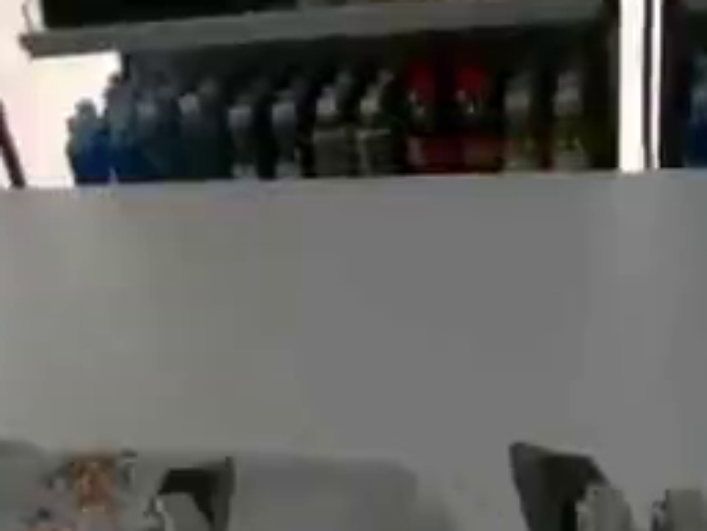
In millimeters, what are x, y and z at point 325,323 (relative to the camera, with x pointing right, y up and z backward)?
(-14, -28, -444)

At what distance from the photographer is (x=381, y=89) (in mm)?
1399

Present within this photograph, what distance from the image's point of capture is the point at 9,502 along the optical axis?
35.9 cm

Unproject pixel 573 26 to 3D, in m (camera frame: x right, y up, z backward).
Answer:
(0.333, 0.361, -1.386)

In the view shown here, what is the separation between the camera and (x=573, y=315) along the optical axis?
0.423 metres

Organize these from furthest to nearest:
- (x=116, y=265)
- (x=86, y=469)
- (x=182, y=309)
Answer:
1. (x=116, y=265)
2. (x=182, y=309)
3. (x=86, y=469)

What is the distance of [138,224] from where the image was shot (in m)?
0.580

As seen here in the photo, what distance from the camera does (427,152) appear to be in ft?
4.432

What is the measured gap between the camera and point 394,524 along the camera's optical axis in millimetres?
322

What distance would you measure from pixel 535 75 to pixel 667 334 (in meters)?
0.996

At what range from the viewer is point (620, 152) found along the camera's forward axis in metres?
1.226

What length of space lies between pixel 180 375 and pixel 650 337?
21.3 cm

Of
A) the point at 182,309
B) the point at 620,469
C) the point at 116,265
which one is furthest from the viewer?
the point at 116,265

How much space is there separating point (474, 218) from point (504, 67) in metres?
0.892

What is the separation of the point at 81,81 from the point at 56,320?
6.229ft

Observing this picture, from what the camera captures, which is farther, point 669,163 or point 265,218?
point 669,163

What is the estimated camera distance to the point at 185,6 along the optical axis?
137.0 centimetres

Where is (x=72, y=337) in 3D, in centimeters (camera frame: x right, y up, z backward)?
(-14.4, -3.7, -46.8)

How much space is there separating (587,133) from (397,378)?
984 mm

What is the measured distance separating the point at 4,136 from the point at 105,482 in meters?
1.219

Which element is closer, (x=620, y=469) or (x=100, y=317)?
(x=620, y=469)

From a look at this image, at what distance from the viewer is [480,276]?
0.464 m

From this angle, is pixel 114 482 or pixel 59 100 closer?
pixel 114 482
